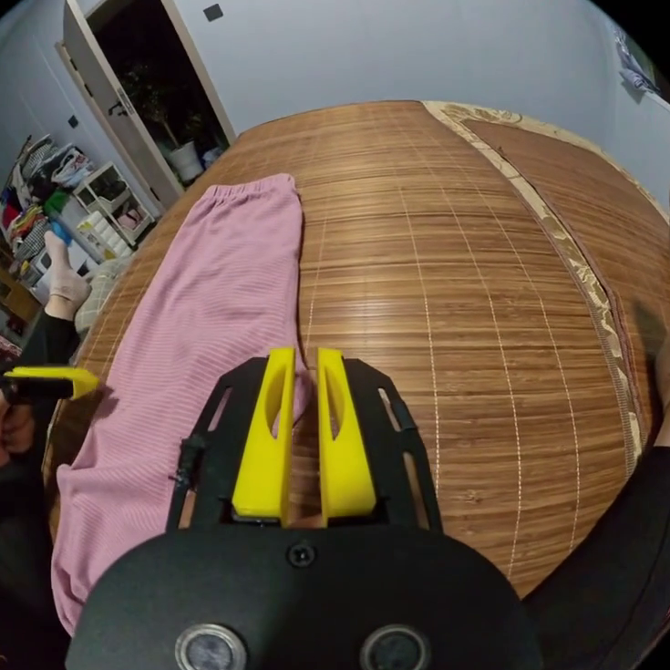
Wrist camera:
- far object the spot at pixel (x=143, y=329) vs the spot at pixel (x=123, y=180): The spot at pixel (x=123, y=180).
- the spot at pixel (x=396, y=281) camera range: 321mm.
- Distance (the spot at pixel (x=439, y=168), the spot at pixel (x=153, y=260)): 668mm.
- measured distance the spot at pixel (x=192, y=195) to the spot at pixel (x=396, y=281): 707mm.
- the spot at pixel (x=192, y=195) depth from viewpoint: 652mm.
